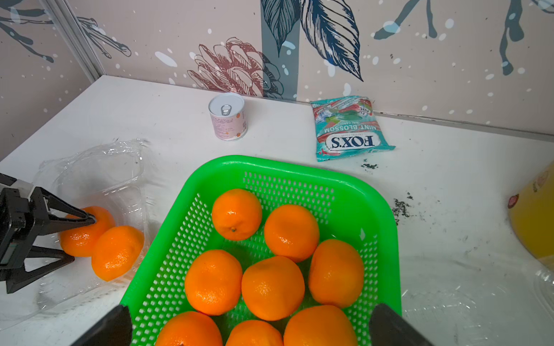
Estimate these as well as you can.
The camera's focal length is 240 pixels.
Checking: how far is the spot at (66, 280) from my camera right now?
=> ~0.334 meters.
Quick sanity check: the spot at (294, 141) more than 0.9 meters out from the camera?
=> No.
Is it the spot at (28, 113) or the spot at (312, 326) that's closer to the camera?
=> The spot at (312, 326).
